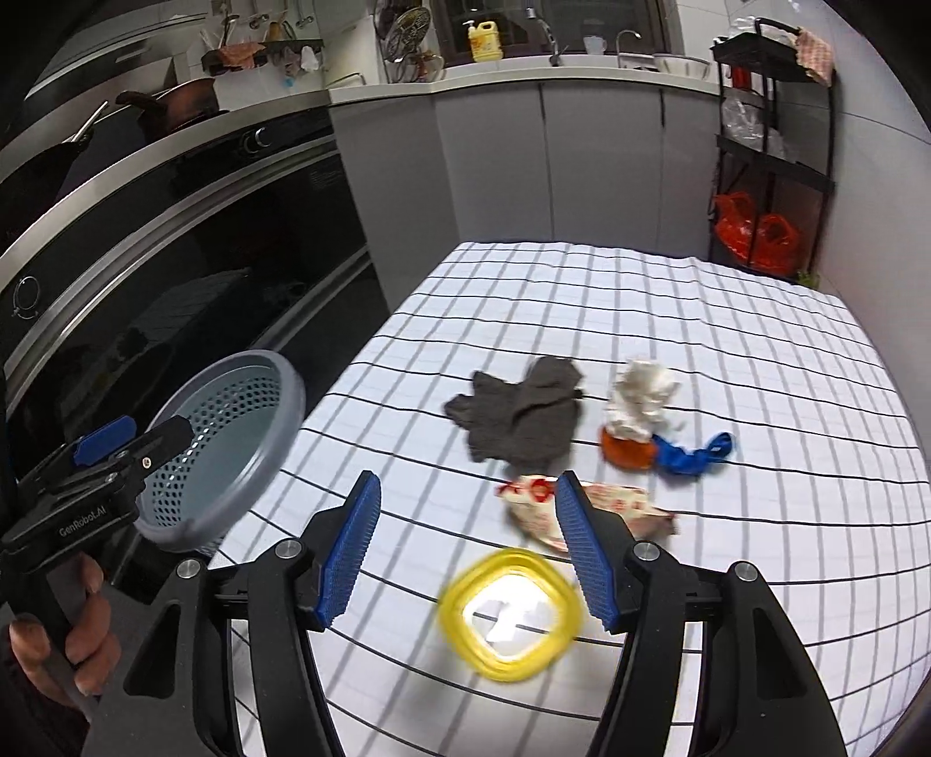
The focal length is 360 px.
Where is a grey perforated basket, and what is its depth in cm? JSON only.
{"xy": [244, 406], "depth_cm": 43.8}
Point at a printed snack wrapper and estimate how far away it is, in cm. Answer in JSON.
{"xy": [531, 495], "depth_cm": 20.7}
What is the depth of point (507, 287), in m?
0.431
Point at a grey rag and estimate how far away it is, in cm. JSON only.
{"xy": [522, 424], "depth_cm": 23.5}
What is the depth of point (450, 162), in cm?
101.4
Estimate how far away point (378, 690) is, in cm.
15.3
